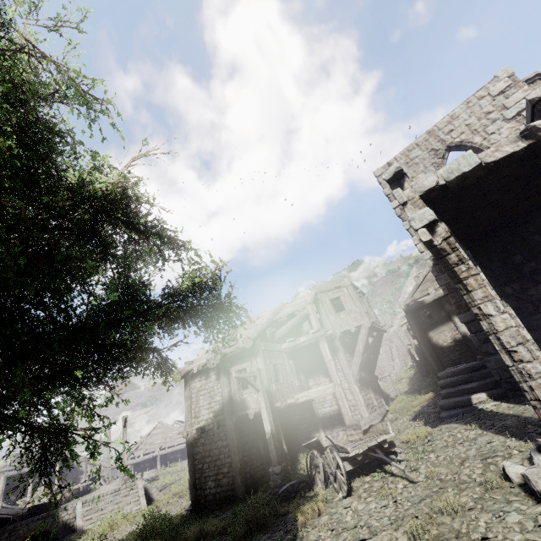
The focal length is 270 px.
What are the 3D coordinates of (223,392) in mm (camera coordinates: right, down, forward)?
(-2332, 6071, 13445)

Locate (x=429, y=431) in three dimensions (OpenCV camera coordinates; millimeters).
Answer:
(5453, 5511, 9258)

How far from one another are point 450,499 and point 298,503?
424 centimetres

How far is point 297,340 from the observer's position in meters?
15.1

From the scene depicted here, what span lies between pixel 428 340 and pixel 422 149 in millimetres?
14426

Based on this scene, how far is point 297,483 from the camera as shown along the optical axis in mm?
8578

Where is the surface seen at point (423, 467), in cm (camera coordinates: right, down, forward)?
(394, 507, 694)

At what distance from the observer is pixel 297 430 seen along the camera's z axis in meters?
15.9

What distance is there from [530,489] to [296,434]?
1321 centimetres

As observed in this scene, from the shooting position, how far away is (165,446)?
39281 millimetres

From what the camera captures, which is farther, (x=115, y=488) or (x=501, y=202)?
(x=115, y=488)

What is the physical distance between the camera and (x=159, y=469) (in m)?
37.1

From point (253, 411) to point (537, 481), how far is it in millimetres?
10175

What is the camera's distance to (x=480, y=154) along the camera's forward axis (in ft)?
21.2

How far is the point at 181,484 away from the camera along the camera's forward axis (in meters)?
22.5

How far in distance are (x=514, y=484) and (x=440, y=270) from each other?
794cm

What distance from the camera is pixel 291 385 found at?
574 inches

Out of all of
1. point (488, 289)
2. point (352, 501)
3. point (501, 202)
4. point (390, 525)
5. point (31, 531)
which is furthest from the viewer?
point (31, 531)

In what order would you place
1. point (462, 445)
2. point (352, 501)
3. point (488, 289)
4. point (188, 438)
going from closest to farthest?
point (488, 289)
point (352, 501)
point (462, 445)
point (188, 438)

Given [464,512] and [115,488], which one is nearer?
[464,512]

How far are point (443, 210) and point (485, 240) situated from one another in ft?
13.9

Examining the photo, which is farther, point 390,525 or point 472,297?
point 472,297

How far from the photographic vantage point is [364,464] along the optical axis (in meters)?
8.91
